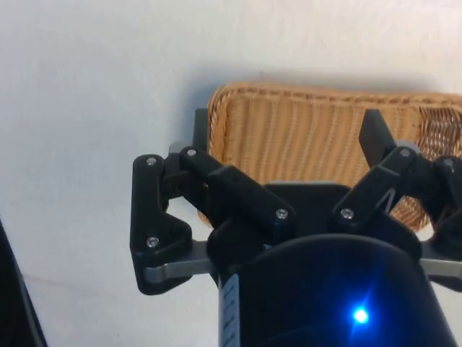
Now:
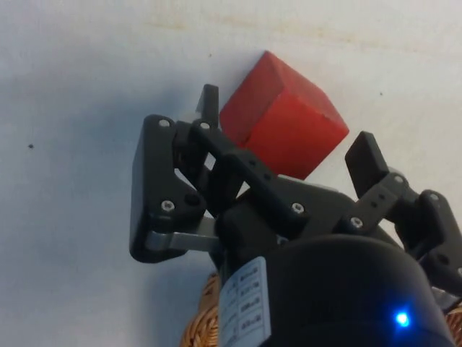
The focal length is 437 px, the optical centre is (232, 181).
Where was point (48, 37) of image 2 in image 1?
out of view
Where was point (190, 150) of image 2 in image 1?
moved
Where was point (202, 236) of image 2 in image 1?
moved
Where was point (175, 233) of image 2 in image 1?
moved
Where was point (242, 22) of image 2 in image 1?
out of view
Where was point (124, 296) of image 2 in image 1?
[162, 109]
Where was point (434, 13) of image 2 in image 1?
out of view
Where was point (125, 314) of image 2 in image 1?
[163, 128]
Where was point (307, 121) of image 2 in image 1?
out of view
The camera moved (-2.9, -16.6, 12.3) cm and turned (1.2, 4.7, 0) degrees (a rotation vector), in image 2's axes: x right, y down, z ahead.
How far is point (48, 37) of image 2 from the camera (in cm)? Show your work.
Same point in image 1: out of view, so can't triangulate
Estimated depth ~ 23.0 cm
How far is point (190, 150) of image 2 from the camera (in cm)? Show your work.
Same point in image 1: it moved, so can't triangulate
Estimated depth ~ 18.5 cm
